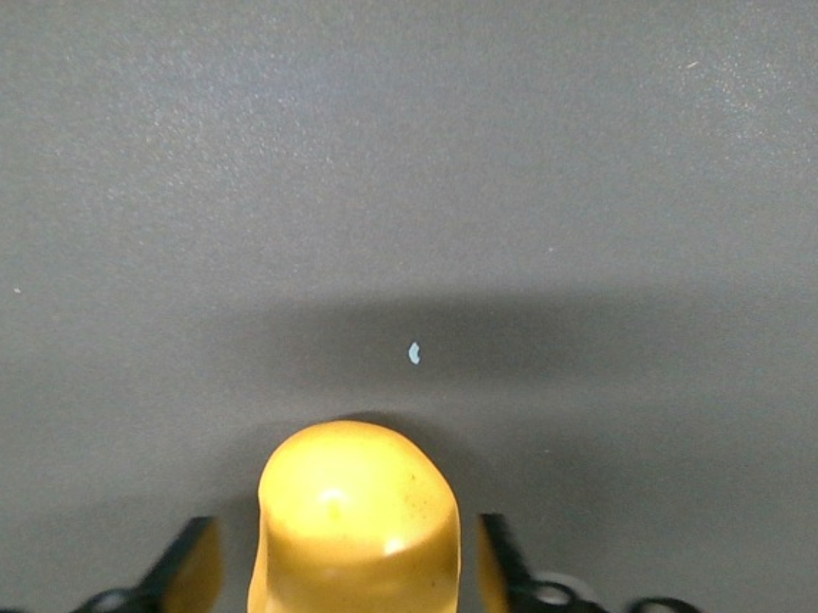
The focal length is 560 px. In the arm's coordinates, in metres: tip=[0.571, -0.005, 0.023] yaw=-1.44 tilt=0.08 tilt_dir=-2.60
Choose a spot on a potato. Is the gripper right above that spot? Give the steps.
Potato: at (355, 562)
Going straight down, the gripper lands at: (349, 561)
Gap right in the image ≈ 0.003 m
Gap up in the image ≈ 0.016 m
Image right, in the arm's axes = (cos(yaw), sin(yaw)) = (cos(-1.44), sin(-1.44)) = (0.130, -0.991)
Image up, in the arm's axes = (-sin(yaw), cos(yaw)) = (0.991, 0.130)
Move = gap right × image right + gap up × image up = 0.003 × (0.130, -0.991) + 0.016 × (0.991, 0.130) = (0.016, -0.001) m
New position = tip + move = (0.571, -0.005) + (0.016, -0.001) = (0.587, -0.006) m
Length of the move = √(0.016² + (-0.001)²) = 0.016 m
Lined up (within 0.02 m)? 0.016 < 0.02, so yes
